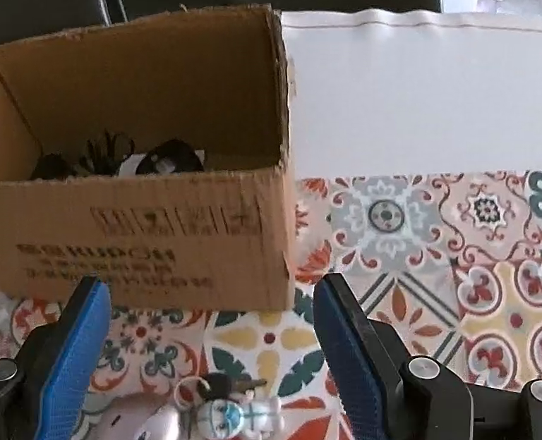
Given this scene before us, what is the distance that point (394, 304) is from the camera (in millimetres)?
298

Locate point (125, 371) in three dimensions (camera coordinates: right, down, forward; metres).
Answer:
(-0.097, 0.108, 0.278)

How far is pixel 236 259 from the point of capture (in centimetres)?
23.2

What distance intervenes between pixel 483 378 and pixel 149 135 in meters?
0.320

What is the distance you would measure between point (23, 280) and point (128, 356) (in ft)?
0.307

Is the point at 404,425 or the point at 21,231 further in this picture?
the point at 21,231

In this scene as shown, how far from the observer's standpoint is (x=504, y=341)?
271mm

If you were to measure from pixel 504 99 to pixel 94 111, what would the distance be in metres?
0.415

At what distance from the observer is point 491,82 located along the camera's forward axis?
43.4cm

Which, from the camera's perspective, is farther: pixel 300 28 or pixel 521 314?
pixel 300 28

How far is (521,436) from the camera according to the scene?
0.216 feet

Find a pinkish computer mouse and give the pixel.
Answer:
(135, 438)

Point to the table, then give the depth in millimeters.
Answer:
(452, 89), 429 millimeters

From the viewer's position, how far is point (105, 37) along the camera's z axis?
0.269m

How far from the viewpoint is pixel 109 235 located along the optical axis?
0.704 ft

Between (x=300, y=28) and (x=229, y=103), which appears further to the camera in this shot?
(x=300, y=28)

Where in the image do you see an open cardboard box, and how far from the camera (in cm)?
[124, 194], 18.5 cm

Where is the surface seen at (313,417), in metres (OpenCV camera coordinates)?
(0.030, 0.126, 0.256)

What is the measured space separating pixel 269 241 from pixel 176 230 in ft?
0.151

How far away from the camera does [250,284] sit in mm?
258
